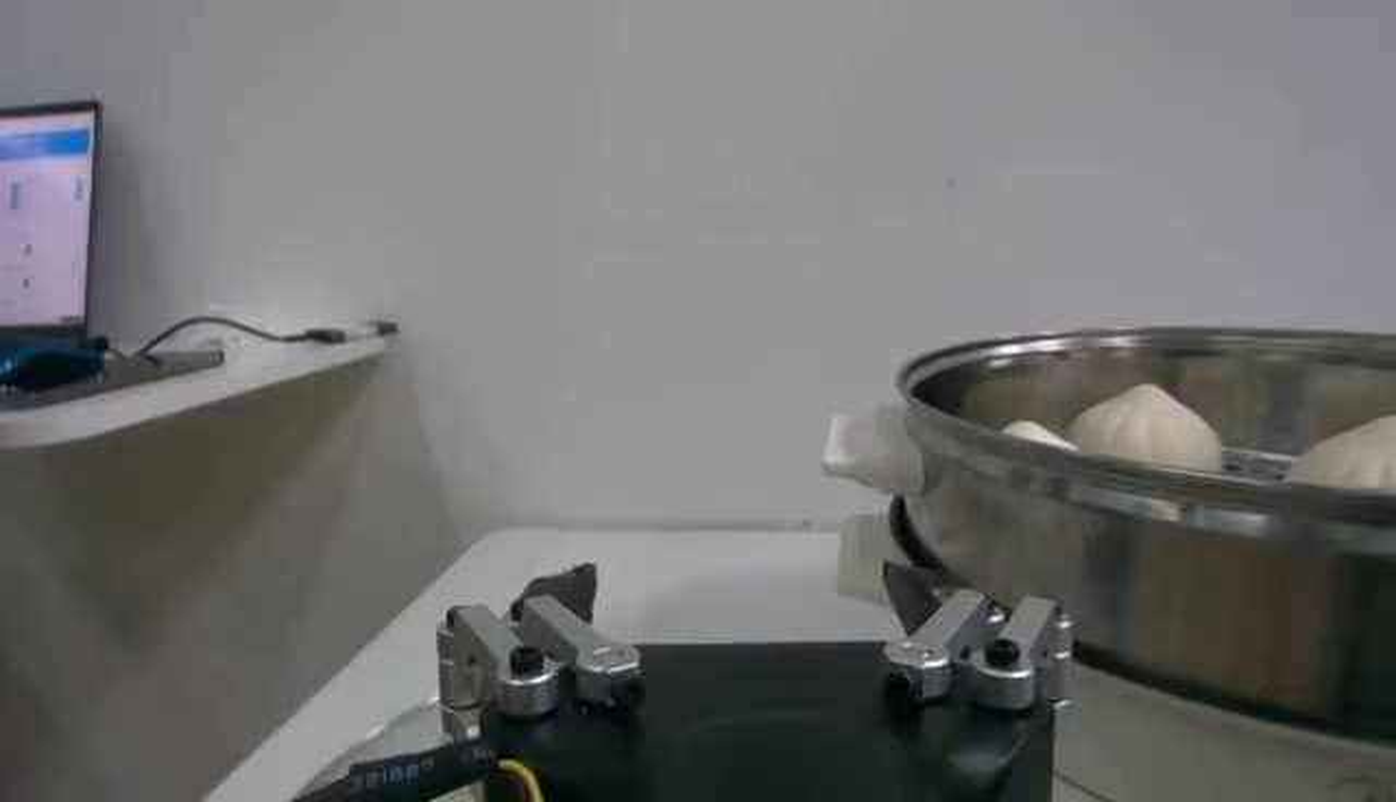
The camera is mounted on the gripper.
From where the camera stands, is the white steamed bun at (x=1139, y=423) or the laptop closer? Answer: The white steamed bun.
